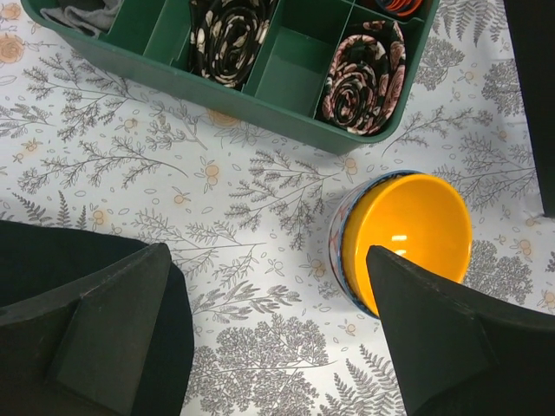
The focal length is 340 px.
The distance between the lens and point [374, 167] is 346mm.
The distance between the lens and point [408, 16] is 291mm.
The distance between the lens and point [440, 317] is 86mm.
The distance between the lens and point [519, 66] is 335mm.
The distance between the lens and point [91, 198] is 327mm.
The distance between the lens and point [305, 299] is 332mm.
